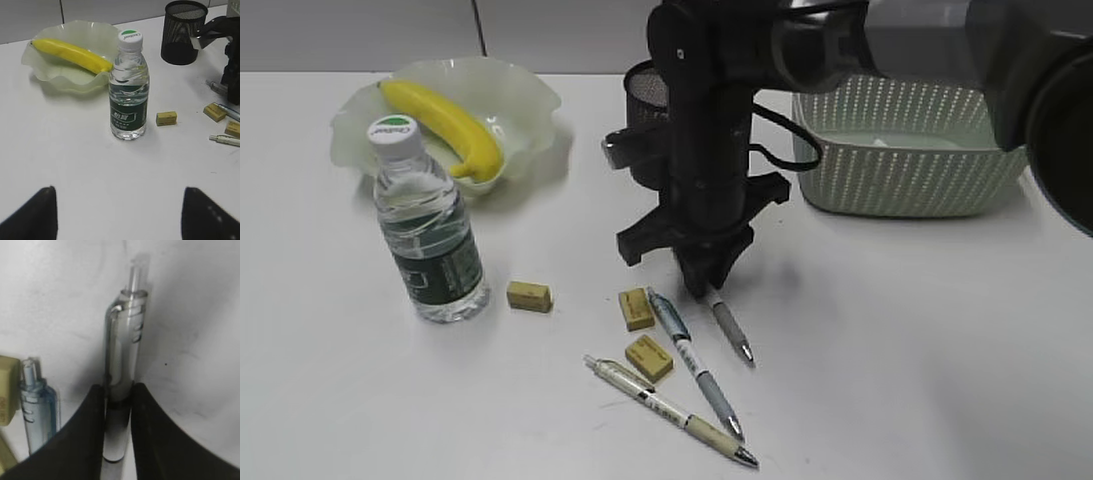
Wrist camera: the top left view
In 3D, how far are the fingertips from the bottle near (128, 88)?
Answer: Around 28.7 cm.
